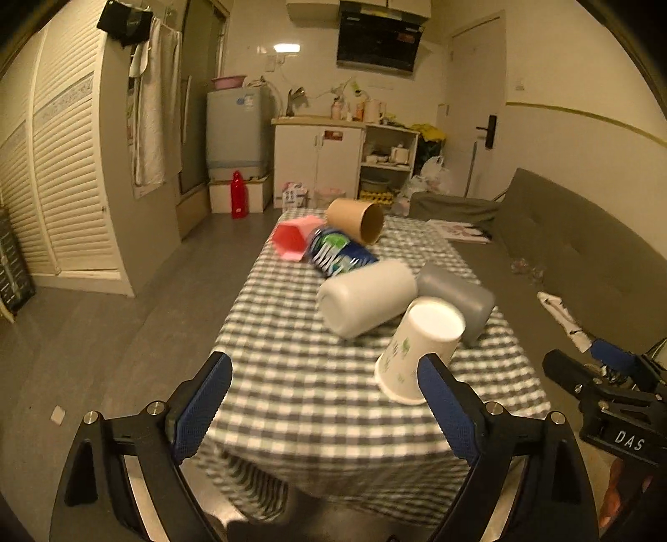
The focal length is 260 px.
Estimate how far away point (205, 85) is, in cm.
143.2
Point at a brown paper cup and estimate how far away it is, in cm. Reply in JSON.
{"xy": [359, 221], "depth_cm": 44.1}
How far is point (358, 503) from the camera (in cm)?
26.7
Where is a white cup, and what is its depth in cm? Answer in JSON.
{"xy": [432, 326], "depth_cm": 19.2}
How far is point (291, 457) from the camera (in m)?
0.171
